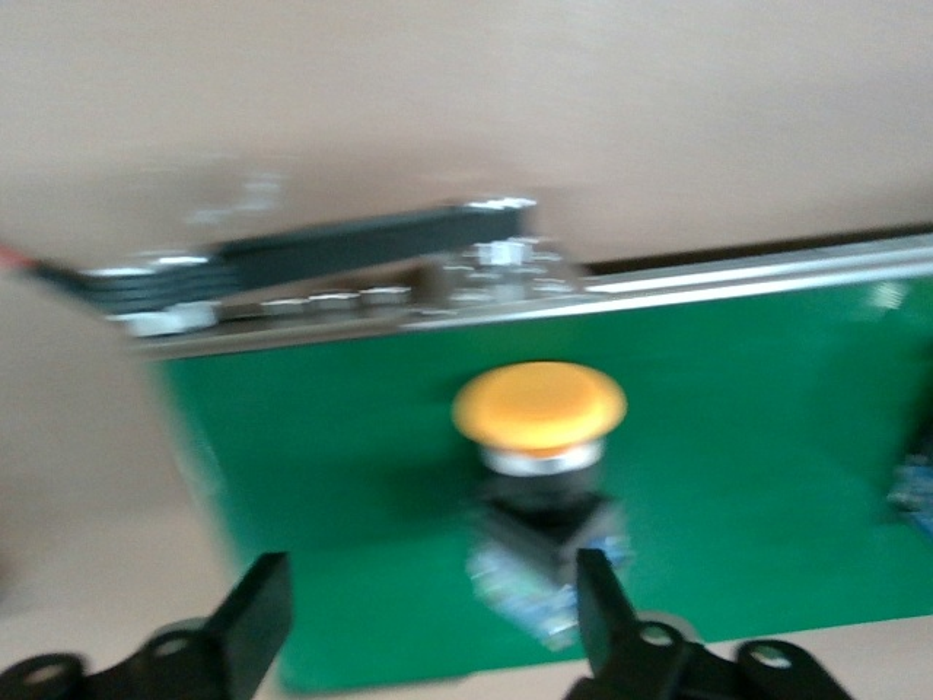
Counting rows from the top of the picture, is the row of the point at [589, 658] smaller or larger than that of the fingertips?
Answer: larger
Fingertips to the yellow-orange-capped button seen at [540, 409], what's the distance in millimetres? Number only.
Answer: 56
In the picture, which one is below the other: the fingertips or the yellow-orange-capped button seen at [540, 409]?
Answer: the fingertips
